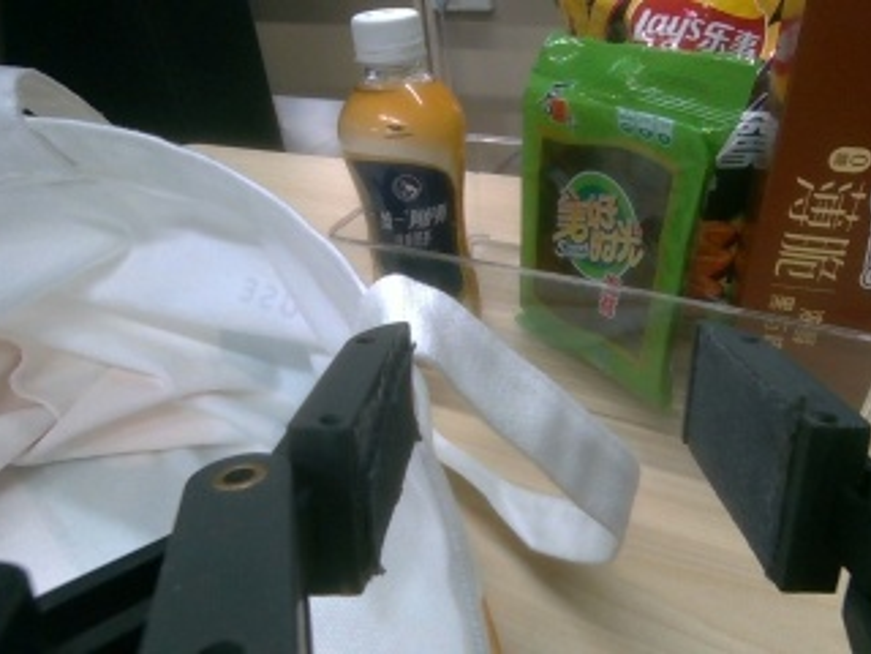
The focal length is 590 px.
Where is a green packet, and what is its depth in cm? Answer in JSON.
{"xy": [632, 107], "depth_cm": 23.2}
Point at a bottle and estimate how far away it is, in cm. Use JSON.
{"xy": [398, 121], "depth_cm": 25.5}
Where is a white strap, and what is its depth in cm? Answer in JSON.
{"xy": [4, 91], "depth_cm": 18.4}
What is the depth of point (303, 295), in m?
0.18
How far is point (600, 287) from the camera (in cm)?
25.5
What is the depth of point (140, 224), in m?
0.25
